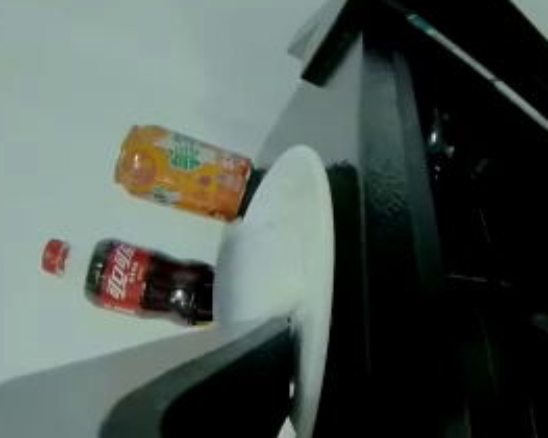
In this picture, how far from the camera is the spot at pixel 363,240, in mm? It's 107 mm away.
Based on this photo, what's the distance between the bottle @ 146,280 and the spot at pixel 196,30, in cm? About 43.5 cm.
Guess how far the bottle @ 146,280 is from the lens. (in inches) Somewhere near 11.1 in.
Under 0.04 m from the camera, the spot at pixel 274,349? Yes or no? no
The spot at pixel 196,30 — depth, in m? Roughly 0.517 m from the viewpoint.
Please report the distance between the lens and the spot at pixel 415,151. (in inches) Looks like 4.5 in.
